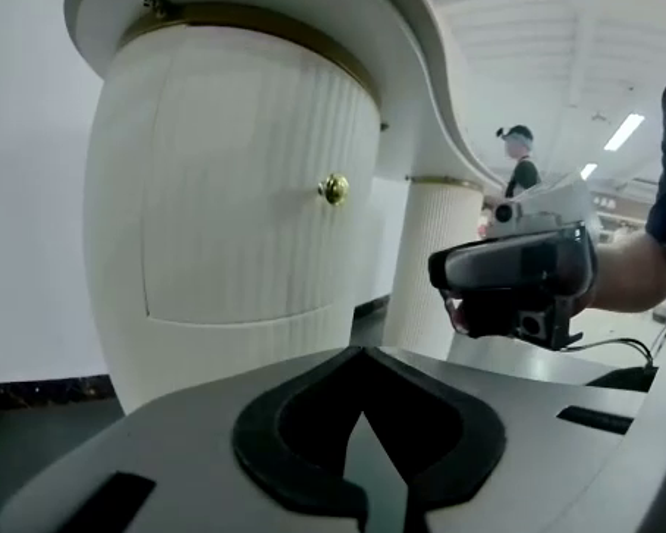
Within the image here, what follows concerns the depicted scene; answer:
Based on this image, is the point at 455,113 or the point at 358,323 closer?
the point at 455,113

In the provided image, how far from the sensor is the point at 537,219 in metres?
0.14

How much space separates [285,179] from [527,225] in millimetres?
206

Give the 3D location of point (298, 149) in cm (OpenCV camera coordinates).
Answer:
(-2.8, -9.0, 15.7)

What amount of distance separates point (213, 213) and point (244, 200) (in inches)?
0.93

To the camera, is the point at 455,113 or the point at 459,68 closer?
the point at 455,113

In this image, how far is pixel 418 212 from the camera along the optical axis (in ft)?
2.35

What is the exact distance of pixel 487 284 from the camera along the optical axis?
0.387 ft

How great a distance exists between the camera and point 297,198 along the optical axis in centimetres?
17.0

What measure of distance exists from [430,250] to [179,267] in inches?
28.04

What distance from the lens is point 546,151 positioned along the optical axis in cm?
284.3

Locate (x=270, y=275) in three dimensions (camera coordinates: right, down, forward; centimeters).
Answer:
(-5.0, 0.7, 17.7)

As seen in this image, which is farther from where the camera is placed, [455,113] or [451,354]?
[451,354]

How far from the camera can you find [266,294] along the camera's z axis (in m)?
0.18

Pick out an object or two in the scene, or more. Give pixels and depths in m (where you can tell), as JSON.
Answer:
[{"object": "distant person", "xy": [521, 157]}, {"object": "drawer", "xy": [232, 201], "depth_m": 0.148}]

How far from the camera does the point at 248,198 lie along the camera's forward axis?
0.15 metres

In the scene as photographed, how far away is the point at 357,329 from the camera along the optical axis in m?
1.11

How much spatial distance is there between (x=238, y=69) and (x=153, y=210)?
0.12m
